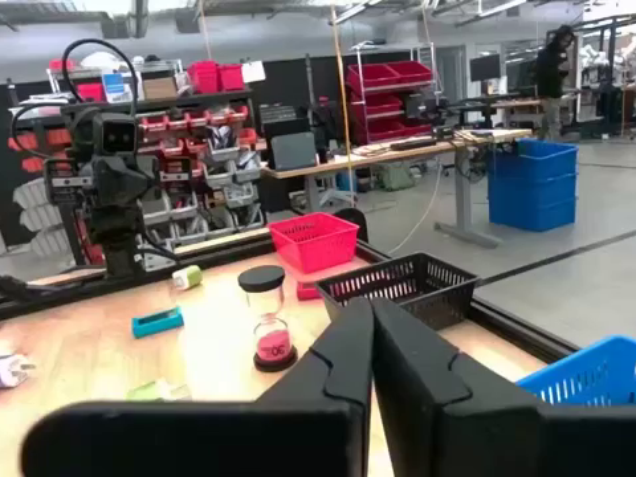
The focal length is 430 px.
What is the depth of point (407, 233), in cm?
313.6
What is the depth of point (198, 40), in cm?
415.3
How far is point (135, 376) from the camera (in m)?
0.450
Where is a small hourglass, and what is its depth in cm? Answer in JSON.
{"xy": [261, 280], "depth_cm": 40.5}
